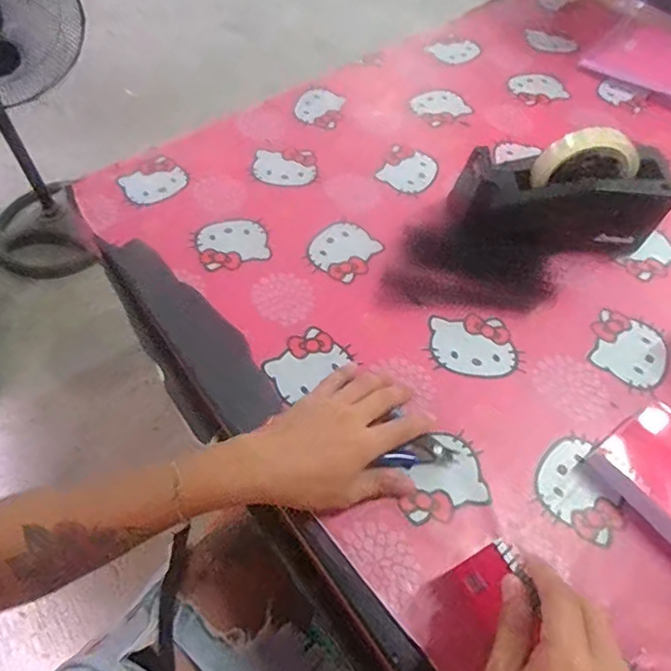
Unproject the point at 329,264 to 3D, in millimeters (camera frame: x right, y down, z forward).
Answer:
(-8, -81, 602)

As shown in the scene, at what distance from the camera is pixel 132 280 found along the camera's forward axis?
1.879 feet

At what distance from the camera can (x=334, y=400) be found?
466mm

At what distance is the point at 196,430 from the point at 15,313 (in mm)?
1374

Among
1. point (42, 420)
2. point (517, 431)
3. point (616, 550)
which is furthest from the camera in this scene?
point (42, 420)

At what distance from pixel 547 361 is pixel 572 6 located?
77.4 centimetres

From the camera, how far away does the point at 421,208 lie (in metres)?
0.65

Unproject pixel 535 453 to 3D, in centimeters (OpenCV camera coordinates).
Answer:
(17.6, 10.3, 50.8)

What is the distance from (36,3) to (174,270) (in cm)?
105.0

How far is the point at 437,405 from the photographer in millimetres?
522

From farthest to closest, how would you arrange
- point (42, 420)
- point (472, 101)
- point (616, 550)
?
point (42, 420) > point (472, 101) > point (616, 550)

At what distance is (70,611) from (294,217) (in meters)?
1.11

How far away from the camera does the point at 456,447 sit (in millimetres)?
497

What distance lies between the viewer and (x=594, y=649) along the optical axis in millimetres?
312

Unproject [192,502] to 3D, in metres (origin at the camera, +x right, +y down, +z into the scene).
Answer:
(-0.109, 0.125, 0.410)

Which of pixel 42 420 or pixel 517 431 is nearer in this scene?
pixel 517 431

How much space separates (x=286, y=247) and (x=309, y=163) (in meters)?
0.15

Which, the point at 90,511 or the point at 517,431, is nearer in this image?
the point at 90,511

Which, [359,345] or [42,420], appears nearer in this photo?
[359,345]

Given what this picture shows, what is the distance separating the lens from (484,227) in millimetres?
598

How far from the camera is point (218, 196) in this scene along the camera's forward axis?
25.33 inches

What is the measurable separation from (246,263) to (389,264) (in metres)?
0.16

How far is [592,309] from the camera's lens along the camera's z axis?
593 mm
